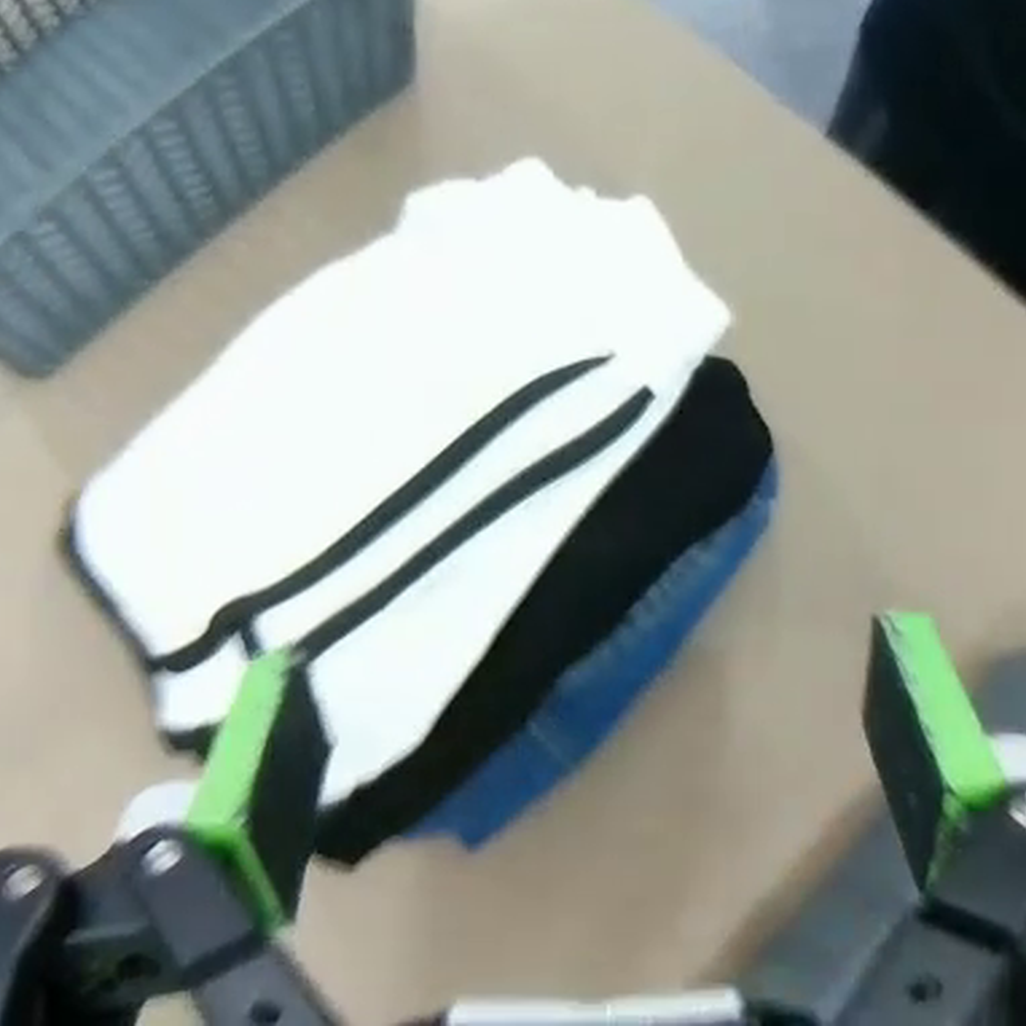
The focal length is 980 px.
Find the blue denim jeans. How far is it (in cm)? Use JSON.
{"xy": [605, 683], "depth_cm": 37.7}
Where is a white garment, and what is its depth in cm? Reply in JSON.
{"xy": [517, 275], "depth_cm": 36.9}
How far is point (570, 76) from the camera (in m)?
0.535
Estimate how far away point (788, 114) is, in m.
0.542
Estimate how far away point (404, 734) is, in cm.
30.9
